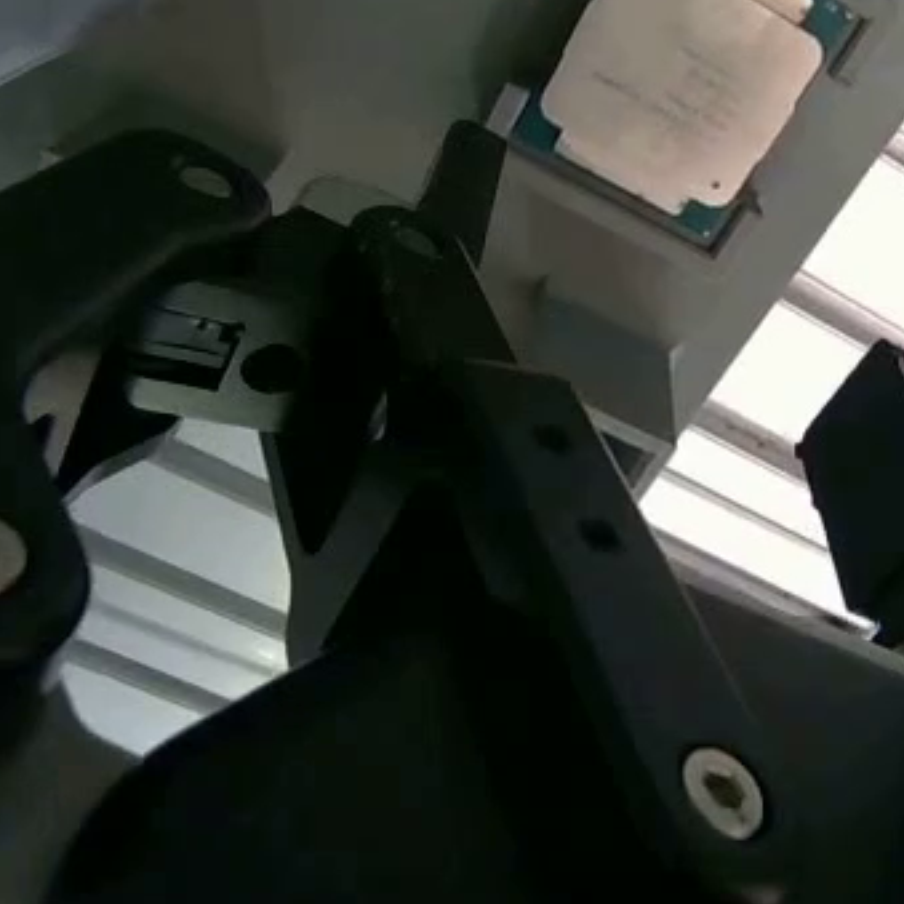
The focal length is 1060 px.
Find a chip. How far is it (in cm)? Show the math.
Pixel: (694, 73)
Endpoints: (576, 28), (772, 143)
Apparent size = √((772 − 576)² + (143 − 28)²) = 227 px
Real size ≈ 4.3 cm
Depth = focal length × real size / apparent size = 1060 × 4.3 / 227 = 20.1 cm
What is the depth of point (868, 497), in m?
0.136
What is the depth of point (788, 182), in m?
0.220
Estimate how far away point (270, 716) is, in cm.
6.4
